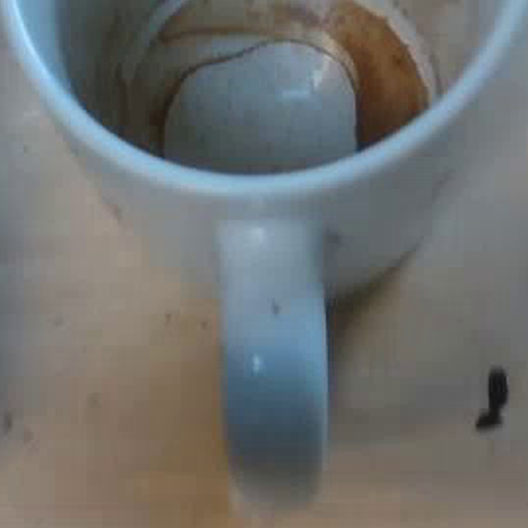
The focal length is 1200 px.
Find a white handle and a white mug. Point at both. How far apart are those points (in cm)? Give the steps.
White handle: at (269, 260), depth ≈ 18.3 cm
White mug: at (256, 28), depth ≈ 27.5 cm
Gap across the image ≈ 5.9 cm
Depth gap = 27.5 − 18.3 = 9.2 cm
Distance = √(gap across the image² + depth gap²) = √(5.9² + 9.2²) = 10.9 cm
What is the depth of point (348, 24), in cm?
27.2
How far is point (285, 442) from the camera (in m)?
0.184
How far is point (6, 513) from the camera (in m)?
0.262
